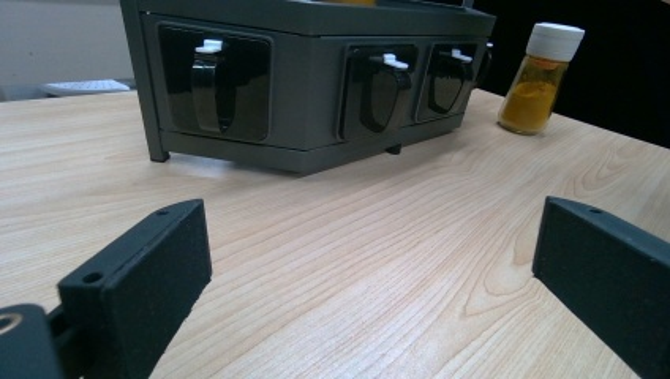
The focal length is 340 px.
Query: Guess how far the point at (387, 122) is from the lens. Round it. Use a full sentence.
Result: From where the picture was taken, the point at (387, 122) is about 14 in away.
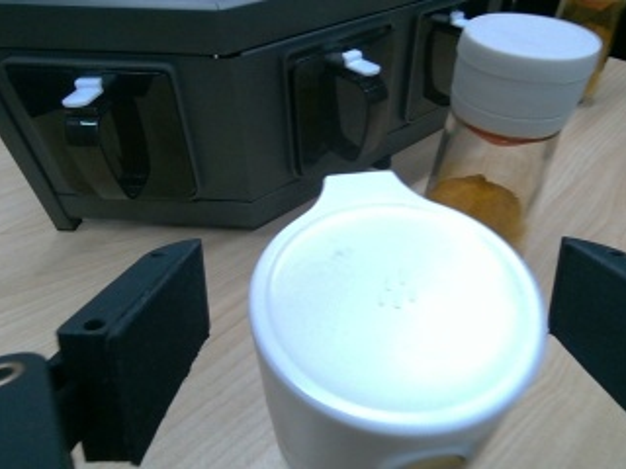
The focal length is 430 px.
Query: Guess how far the white lid @ (398, 315) is from the lens. Round it. Use a full sentence.
Result: From where the picture was taken, the white lid @ (398, 315) is about 4 in away.
